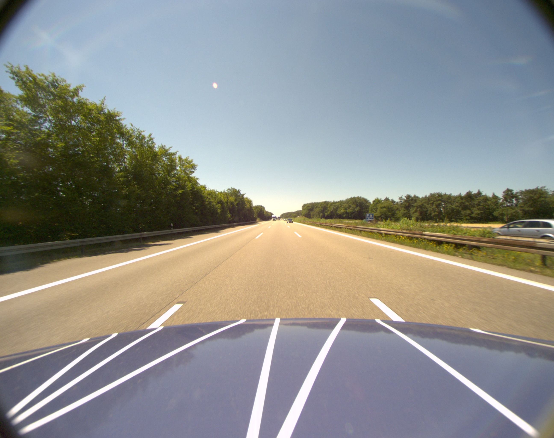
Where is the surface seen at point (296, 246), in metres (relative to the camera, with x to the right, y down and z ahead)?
(1.08, 1.44, 11.22)

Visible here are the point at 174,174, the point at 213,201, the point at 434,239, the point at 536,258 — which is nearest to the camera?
the point at 536,258

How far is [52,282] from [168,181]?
17.2 meters

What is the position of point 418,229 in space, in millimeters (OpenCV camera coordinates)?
(7318, 452, 10126)

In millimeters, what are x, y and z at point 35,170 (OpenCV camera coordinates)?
(-12347, -2586, 9887)

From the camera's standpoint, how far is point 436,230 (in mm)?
10090

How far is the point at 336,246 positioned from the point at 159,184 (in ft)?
56.1

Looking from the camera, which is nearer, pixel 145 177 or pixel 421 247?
pixel 421 247

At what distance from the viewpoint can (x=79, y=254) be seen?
10473 mm

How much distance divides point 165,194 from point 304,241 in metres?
15.0

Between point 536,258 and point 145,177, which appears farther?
point 145,177

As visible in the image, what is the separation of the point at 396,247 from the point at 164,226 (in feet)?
62.4

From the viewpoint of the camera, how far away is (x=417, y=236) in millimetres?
9697

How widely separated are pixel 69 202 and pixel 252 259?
11984 millimetres

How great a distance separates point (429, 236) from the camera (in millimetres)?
8791

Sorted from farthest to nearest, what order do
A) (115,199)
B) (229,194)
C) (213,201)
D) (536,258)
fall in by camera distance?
(229,194) > (213,201) > (115,199) > (536,258)

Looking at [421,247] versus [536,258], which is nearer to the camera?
[536,258]

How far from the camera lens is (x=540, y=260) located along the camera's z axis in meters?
5.09

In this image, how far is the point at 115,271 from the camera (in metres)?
6.87

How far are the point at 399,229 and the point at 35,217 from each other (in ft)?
63.5

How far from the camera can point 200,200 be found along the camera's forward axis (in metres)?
27.1

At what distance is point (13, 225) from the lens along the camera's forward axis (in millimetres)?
8464

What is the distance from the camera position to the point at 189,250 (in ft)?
34.7
